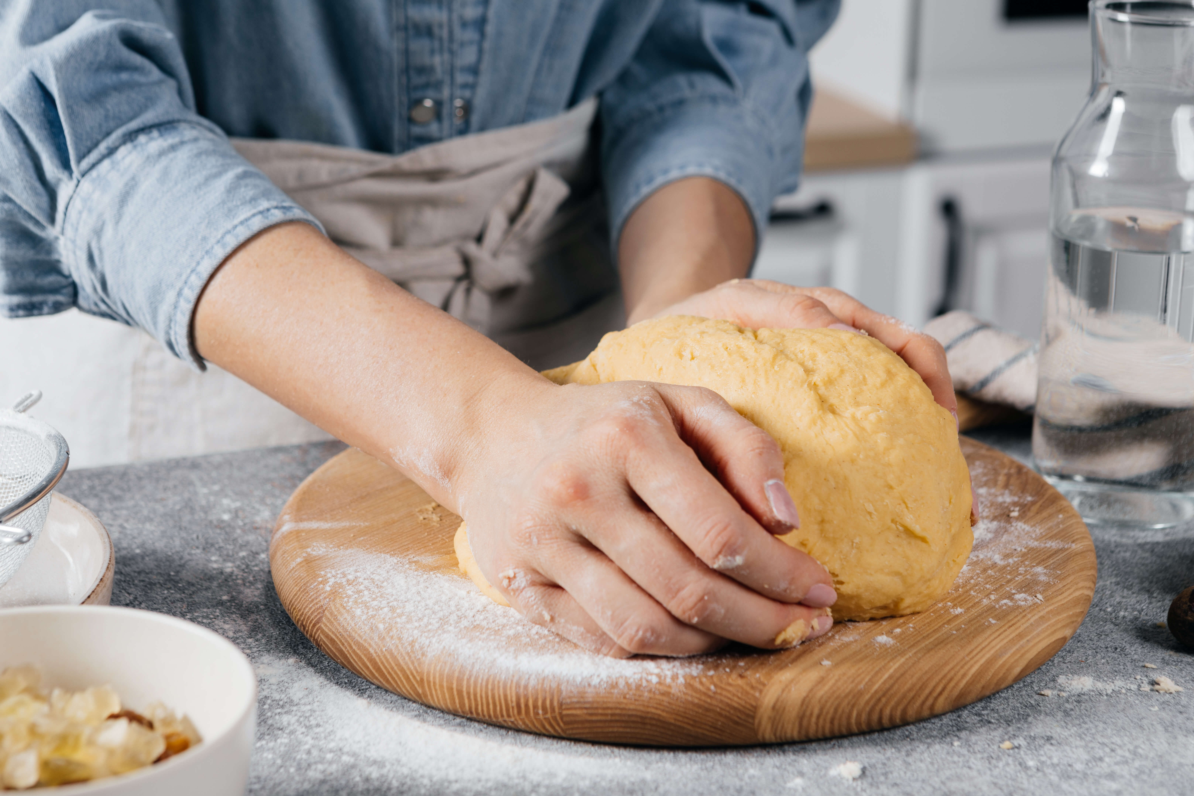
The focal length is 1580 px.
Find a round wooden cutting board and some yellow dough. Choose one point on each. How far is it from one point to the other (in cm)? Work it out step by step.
Round wooden cutting board: at (730, 695), depth ≈ 56.2 cm
Yellow dough: at (829, 448), depth ≈ 63.1 cm
Offset in the image plane ≈ 9.7 cm
Depth offset = 63.1 - 56.2 = 6.9 cm
Straight-line distance = √(offset in the image plane² + depth offset²) = √(9.7² + 6.9²) = 11.9 cm
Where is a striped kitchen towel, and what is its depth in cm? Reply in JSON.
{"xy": [988, 359], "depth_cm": 82.6}
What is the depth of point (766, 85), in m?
0.985
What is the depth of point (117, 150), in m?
0.692
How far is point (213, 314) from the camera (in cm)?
67.3
